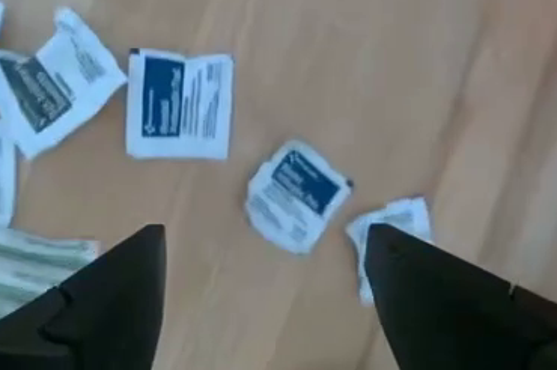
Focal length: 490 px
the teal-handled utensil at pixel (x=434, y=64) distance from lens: Teal-handled utensil not found
